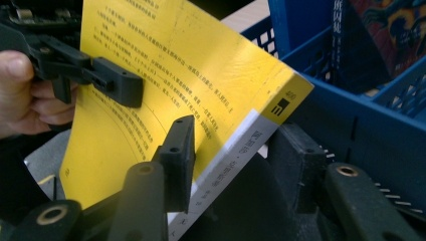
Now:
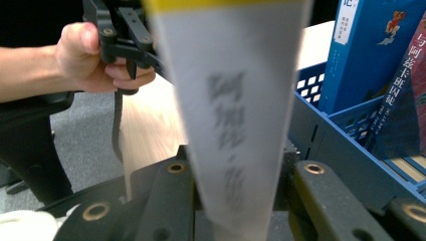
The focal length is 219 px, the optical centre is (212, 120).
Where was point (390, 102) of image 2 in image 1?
[338, 30]
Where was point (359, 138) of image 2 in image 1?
[325, 80]
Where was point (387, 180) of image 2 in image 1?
[343, 102]
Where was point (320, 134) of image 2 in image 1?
hidden
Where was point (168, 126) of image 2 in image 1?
hidden
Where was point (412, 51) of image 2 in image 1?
out of view
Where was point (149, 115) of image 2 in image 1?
hidden
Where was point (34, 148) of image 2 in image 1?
[14, 190]
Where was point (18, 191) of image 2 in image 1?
out of view
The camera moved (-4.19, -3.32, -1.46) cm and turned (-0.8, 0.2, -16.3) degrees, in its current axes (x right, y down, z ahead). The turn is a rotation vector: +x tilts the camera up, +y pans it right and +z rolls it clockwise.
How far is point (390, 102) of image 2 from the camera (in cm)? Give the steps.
Match in image 1: (338, 30)
Lens distortion: small
Corrected for the turn = (338, 30) rotated by (0.8, -0.2, 16.3) degrees = (358, 66)
Parallax in y = 66 - 102 = -36 px
Pixels from centre = 66 - 120 = -54 px
Depth = (focal length * move down - pixels from centre * move ahead) / parallax = (219 * (-3.32) - (-54) * (-1.46)) / (-36) = (-727.08 - 78.84) / (-36) = -805.92 / (-36) = 22.4 cm
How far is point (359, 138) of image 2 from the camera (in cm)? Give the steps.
Match in image 1: (325, 80)
Lens distortion: small
Corrected for the turn = (325, 80) rotated by (0.8, -0.2, 16.3) degrees = (331, 110)
Parallax in x = 331 - 359 = -28 px
Pixels from centre = 331 - 212 = 119 px
Depth = (focal length * move right - pixels from centre * move ahead) / parallax = (219 * (-4.19) - 119 * (-1.46)) / (-28) = (-917.61 - (-173.74)) / (-28) = -743.87 / (-28) = 26.6 cm
